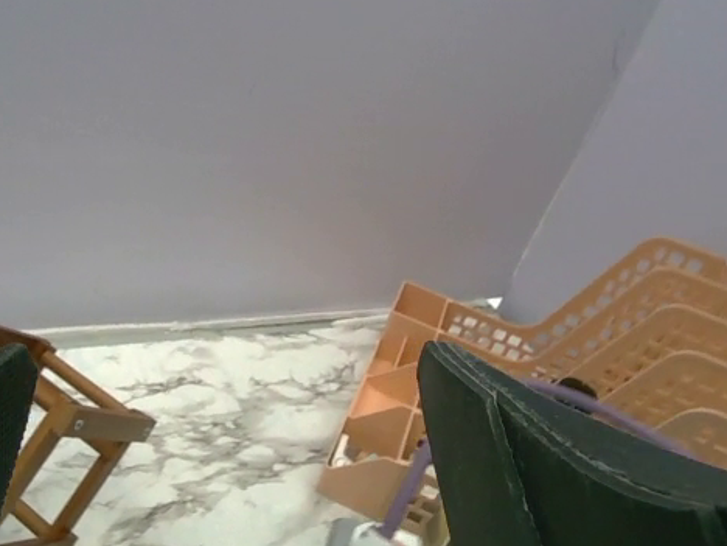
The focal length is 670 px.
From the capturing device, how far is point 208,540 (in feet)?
2.024

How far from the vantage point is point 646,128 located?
37.44 inches

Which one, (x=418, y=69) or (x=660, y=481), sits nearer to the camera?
(x=660, y=481)

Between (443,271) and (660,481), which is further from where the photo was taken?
(443,271)

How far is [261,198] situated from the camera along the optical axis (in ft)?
2.636

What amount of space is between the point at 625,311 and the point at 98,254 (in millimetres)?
590

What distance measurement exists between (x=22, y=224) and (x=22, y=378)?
2.023 ft

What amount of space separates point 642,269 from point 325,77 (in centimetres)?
43.2

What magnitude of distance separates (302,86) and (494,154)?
1.077 feet

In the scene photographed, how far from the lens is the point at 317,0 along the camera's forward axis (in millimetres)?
683

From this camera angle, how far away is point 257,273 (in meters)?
0.874

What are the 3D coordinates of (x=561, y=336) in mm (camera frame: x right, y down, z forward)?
(247, 81, 907)

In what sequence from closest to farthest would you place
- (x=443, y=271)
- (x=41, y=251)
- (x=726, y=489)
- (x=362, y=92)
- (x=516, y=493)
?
(x=726, y=489) < (x=516, y=493) < (x=41, y=251) < (x=362, y=92) < (x=443, y=271)

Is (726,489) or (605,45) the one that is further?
(605,45)

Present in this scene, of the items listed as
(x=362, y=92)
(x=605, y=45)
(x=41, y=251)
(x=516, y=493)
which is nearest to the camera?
(x=516, y=493)

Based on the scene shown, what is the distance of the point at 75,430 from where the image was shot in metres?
0.403

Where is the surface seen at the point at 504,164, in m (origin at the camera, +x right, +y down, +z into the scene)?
(0.190, -0.151, 0.976)

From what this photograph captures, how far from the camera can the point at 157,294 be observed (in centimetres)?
81.6

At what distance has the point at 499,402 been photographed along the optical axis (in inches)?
4.39

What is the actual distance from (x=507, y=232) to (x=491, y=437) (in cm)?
98.7

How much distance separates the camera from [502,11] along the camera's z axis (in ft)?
2.650

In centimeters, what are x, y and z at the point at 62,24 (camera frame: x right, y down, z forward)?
(-27.1, -22.5, 57.2)

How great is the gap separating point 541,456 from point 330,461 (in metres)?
0.639
